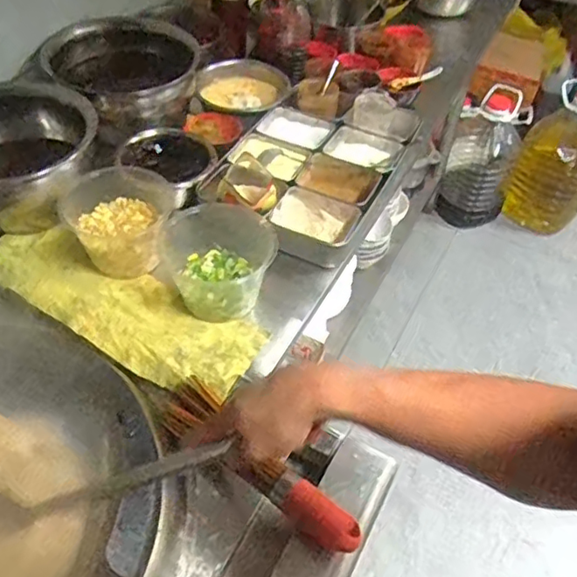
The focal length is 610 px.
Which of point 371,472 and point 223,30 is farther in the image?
point 223,30

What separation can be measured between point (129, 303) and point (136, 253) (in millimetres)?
78

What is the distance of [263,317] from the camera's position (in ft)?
3.071

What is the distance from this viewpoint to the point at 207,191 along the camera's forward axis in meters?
1.080

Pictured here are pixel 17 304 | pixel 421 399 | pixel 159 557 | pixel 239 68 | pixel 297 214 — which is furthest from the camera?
pixel 239 68

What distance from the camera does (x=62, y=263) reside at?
0.997 metres

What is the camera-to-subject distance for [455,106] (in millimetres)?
1921

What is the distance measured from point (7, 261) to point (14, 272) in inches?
1.40

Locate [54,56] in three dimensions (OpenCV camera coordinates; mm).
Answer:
(-460, -456, 1208)

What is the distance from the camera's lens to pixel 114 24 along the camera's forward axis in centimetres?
123.2

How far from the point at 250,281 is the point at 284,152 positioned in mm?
321

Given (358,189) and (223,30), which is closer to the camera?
(358,189)

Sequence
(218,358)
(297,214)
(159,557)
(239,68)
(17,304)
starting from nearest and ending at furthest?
(159,557) < (218,358) < (17,304) < (297,214) < (239,68)

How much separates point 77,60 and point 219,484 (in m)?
0.878

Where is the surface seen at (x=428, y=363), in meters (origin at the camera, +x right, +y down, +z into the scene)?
(0.443, 0.236, 1.939)

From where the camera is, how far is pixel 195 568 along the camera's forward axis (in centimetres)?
74.2

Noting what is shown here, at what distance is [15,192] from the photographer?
989 millimetres

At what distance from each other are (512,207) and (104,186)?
170.2 cm

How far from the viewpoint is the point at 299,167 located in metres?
1.115

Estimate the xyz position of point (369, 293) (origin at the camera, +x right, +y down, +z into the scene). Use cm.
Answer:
(23.7, 1.4, 179.8)

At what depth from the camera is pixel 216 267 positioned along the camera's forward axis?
958 millimetres

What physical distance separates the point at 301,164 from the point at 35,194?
45.6 centimetres

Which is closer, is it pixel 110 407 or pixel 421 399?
pixel 421 399
